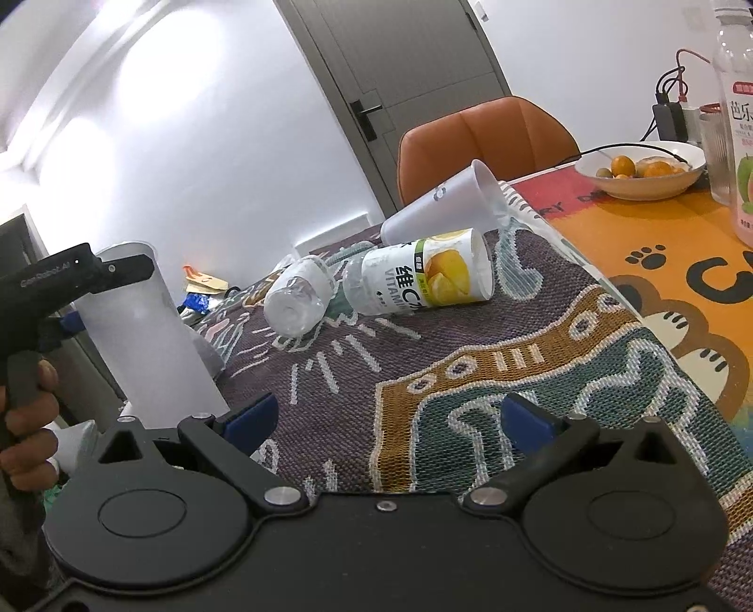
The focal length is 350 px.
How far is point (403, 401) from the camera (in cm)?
22.4
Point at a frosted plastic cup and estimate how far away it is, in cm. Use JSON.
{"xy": [137, 330], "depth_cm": 18.7}
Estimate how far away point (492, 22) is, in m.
1.138
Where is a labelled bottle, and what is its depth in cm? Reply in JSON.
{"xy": [445, 269], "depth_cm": 26.5}
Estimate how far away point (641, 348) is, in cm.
15.1
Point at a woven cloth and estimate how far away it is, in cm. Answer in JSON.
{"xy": [388, 402], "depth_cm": 23.2}
